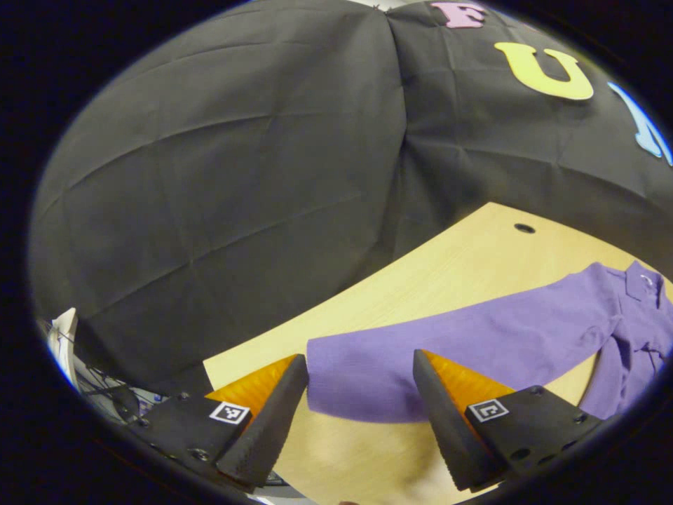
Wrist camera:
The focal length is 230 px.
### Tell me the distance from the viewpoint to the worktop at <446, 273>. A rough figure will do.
0.28 meters

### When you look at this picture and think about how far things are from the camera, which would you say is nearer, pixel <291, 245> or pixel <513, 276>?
Pixel <513, 276>

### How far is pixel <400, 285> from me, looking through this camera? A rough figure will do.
0.28 meters

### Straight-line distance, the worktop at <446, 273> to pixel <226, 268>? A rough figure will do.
0.68 meters

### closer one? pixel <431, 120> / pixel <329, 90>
Pixel <329, 90>

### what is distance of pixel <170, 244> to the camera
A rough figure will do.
0.57 meters

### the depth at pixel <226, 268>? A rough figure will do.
0.70 meters

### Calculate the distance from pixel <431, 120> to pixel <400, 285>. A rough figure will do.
0.97 meters

